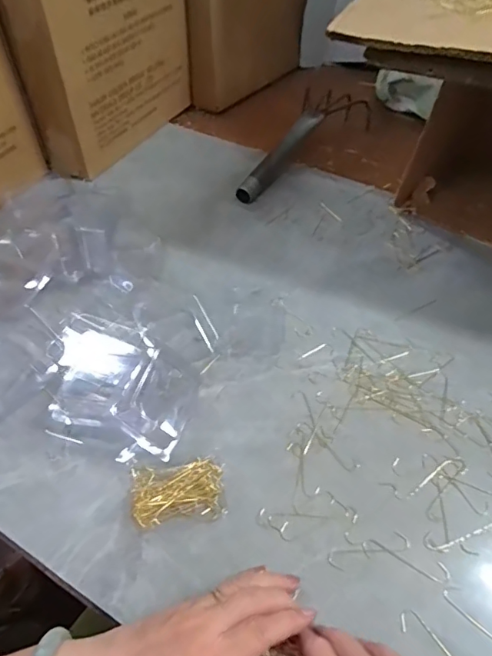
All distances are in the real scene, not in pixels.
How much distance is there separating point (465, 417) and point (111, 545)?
1.068 ft

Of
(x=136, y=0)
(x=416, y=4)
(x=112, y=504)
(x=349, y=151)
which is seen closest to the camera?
(x=112, y=504)

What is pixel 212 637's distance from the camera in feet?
0.89

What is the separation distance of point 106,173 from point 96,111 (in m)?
0.08

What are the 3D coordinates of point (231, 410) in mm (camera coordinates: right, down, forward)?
(-13, 77, 436)

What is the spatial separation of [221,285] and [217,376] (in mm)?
124

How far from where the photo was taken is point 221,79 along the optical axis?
837 millimetres

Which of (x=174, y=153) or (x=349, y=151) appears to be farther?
(x=349, y=151)

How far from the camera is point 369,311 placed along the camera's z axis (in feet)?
1.74

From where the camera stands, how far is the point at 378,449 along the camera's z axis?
1.349 feet

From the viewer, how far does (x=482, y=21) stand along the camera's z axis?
442mm

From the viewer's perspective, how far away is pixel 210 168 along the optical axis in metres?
0.69

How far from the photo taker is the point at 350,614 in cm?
32.4

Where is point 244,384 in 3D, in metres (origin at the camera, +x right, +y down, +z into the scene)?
(-0.002, 0.055, 0.458)

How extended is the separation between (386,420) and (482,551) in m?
0.13

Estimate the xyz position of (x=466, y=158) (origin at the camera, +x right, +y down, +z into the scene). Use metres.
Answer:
(0.342, -0.262, 0.767)

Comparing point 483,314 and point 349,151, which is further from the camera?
point 349,151

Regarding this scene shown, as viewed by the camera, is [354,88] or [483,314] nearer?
[483,314]

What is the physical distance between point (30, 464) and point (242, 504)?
0.605 ft

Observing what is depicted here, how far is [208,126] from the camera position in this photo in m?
0.84

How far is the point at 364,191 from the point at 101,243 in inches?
15.16

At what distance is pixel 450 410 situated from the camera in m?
0.44

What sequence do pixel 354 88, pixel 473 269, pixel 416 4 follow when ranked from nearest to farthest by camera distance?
1. pixel 416 4
2. pixel 473 269
3. pixel 354 88
